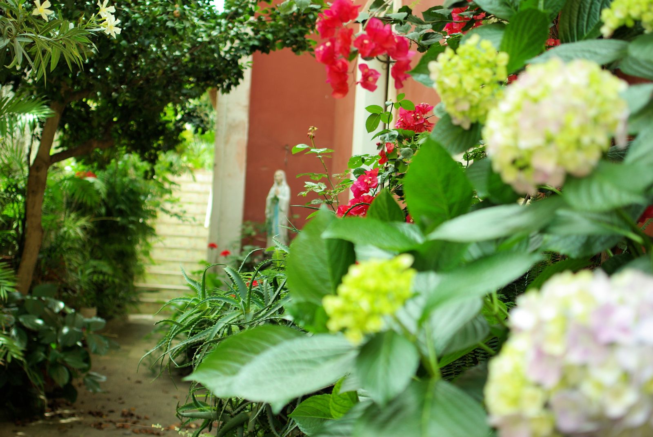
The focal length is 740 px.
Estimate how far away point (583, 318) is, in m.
0.732
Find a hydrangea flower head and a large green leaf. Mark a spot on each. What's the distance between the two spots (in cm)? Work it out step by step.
Hydrangea flower head: at (554, 123), depth ~ 74.8 cm
Large green leaf: at (274, 364), depth ~ 76.9 cm
Offset across the image ~ 37.6 cm
Depth offset = 76.9 - 74.8 = 2.1 cm
Distance = sqrt(offset across the image**2 + depth offset**2) = sqrt(37.6**2 + 2.1**2) = 37.7 cm
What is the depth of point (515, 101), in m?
0.754
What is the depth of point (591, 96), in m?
0.749
